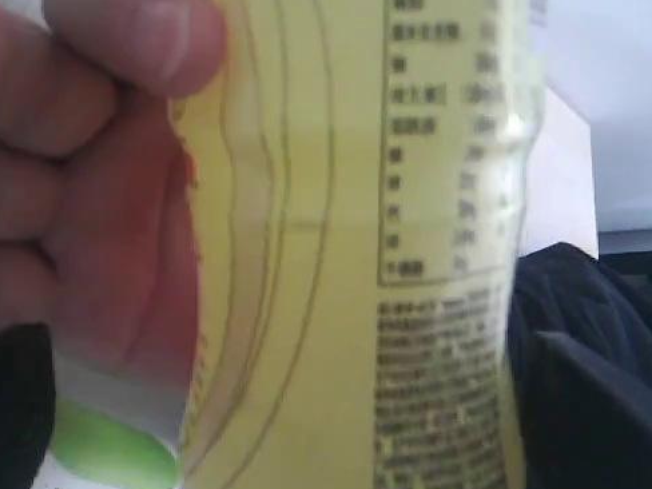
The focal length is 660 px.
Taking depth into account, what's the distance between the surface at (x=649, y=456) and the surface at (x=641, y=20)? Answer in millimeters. About 476 mm.
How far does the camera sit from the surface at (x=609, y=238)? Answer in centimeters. About 114.2 cm.
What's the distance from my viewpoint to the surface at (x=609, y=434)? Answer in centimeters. About 9.7 cm.
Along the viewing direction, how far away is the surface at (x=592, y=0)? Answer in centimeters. About 45.7 cm.
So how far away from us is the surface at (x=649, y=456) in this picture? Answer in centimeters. About 8.8 cm.
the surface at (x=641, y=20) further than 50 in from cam No.
